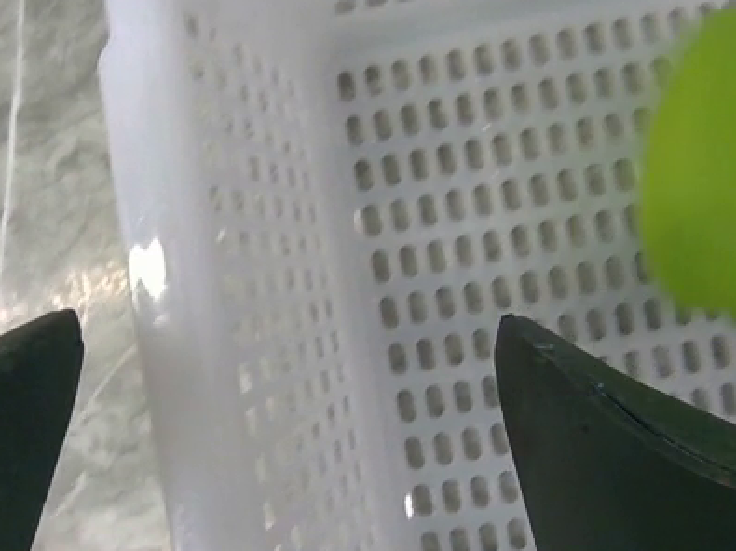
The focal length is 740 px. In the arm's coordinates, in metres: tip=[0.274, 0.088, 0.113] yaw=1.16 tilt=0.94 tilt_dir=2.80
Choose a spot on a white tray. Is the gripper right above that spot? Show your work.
White tray: at (157, 268)
Spot straight below the gripper: (313, 322)
Offset right in the picture ≈ -0.025 m
Offset up in the picture ≈ 0.014 m
Picture right, in the arm's axes = (cos(yaw), sin(yaw)) = (cos(1.16), sin(1.16)) = (0.399, 0.917)
Picture up, in the arm's axes = (-sin(yaw), cos(yaw)) = (-0.917, 0.399)
Move = offset right × picture right + offset up × picture up = -0.025 × (0.399, 0.917) + 0.014 × (-0.917, 0.399) = (-0.023, -0.017) m
Goal = tip + move = (0.274, 0.088) + (-0.023, -0.017) = (0.251, 0.071) m
Distance to move = √((-0.023)² + (-0.017)²) = 0.029 m
Lined up (within 0.02 m)? 0.029 ≥ 0.02, so no
